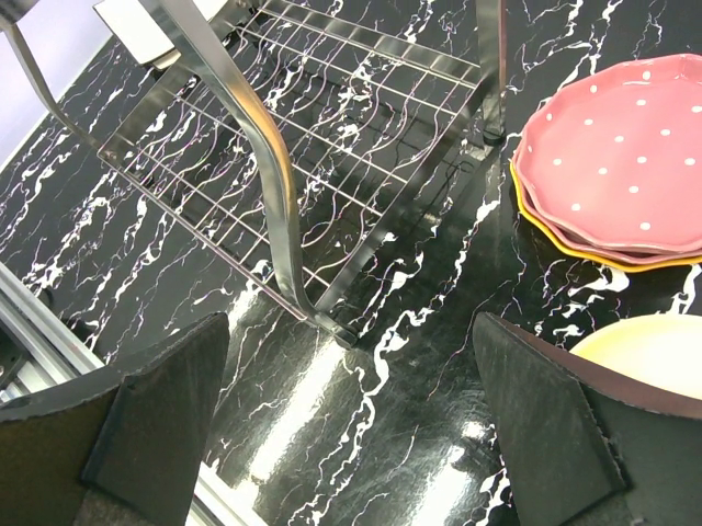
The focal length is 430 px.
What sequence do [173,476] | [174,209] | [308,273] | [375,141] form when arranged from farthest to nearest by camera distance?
1. [174,209]
2. [375,141]
3. [308,273]
4. [173,476]

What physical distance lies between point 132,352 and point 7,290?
25.4 centimetres

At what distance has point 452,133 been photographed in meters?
0.390

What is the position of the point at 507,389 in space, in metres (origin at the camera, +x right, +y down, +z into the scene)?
(0.041, 0.033, 0.117)

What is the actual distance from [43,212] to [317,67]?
453 millimetres

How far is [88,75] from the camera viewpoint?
714 millimetres

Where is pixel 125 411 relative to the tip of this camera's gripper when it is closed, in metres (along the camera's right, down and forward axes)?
(-0.043, 0.008, -0.067)

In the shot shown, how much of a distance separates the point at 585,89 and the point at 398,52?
230 mm

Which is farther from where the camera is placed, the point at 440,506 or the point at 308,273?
the point at 308,273

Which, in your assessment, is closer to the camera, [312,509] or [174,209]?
[312,509]

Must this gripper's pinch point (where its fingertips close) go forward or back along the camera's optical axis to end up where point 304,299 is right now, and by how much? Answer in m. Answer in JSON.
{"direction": "forward", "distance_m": 0.149}

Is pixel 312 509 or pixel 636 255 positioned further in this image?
pixel 312 509

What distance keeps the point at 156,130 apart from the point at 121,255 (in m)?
0.193

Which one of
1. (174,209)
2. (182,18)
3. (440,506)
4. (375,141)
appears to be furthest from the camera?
(174,209)

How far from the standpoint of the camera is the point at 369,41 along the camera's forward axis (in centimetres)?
54.5

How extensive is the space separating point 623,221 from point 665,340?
0.094 meters

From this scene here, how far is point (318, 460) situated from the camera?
1.273 ft

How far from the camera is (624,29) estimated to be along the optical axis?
0.447 metres

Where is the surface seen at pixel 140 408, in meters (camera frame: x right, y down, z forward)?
(-0.044, 0.029, 0.088)

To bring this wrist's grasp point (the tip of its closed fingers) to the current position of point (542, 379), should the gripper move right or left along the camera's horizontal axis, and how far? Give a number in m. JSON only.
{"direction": "right", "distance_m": 0.043}

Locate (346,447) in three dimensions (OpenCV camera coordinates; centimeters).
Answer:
(-0.8, 16.2, 38.5)

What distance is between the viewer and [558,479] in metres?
0.088

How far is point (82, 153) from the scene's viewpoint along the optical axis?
64.5 centimetres

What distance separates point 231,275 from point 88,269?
222 mm

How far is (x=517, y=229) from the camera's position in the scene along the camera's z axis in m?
0.407

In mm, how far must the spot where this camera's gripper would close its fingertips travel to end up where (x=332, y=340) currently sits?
281

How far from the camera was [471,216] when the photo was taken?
0.426 metres
